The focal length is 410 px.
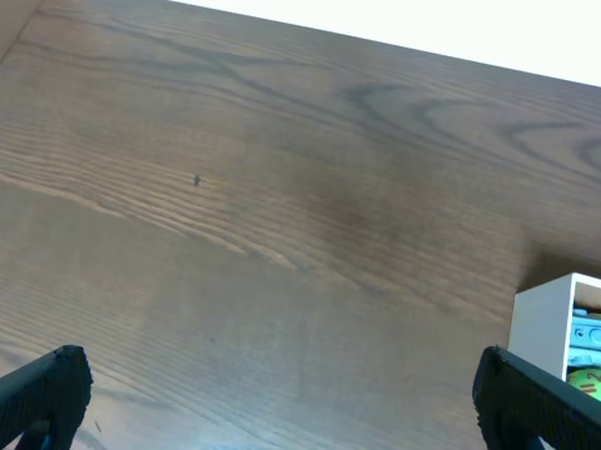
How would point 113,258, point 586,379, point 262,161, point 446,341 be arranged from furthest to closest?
point 262,161, point 113,258, point 446,341, point 586,379

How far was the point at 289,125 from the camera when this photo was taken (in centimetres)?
53.4

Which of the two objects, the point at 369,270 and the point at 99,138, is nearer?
the point at 369,270

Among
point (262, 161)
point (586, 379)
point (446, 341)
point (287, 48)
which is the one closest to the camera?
point (586, 379)

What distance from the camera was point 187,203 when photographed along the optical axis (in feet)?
1.625

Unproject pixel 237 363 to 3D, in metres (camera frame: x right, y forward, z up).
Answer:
(-0.068, 0.432, -0.148)

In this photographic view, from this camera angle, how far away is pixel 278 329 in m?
0.445

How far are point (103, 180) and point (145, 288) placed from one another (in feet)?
0.516

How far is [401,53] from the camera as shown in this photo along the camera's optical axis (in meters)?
0.575

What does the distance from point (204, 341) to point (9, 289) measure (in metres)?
0.245

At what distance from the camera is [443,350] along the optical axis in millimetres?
439

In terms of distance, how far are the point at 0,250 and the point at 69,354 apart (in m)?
0.498

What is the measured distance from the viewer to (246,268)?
1.534 feet

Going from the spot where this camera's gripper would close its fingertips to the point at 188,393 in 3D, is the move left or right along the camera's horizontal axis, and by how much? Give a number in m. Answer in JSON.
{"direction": "left", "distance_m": 0.112}

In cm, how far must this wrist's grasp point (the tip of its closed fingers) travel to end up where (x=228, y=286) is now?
37.5

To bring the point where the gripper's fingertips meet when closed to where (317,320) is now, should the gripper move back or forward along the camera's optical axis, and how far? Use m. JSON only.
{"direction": "forward", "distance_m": 0.353}

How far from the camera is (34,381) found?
0.075 metres

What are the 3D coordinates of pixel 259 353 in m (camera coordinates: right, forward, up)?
(-0.044, 0.436, -0.138)

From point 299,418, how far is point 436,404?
140 mm

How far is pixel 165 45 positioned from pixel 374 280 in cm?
44.5

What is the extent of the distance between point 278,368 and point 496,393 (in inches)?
14.61

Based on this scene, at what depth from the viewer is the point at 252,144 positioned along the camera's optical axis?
52.4 centimetres

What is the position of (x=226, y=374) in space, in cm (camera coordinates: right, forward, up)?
(-8.0, 42.8, -15.9)

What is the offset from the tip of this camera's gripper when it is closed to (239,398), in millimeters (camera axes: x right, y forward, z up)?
(-57, 325, -147)

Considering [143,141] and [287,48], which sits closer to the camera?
[143,141]

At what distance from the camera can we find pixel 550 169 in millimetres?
513

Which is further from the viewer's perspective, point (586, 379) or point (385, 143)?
point (385, 143)
